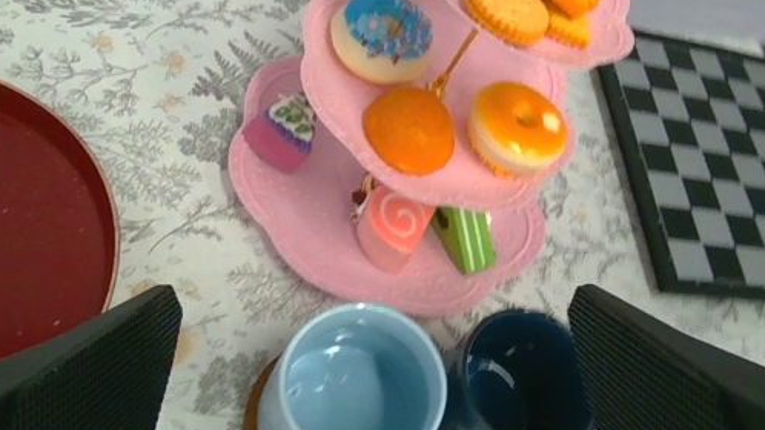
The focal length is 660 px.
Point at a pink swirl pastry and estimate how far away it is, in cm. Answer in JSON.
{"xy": [390, 224], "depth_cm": 47.5}
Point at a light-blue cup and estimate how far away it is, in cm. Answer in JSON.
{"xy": [354, 395], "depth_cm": 42.7}
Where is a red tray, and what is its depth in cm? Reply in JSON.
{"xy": [2, 201], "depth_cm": 43.9}
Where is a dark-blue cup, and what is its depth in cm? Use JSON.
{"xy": [516, 416], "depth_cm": 44.6}
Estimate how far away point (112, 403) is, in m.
0.112
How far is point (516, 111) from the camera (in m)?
0.438
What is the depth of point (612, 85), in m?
0.657
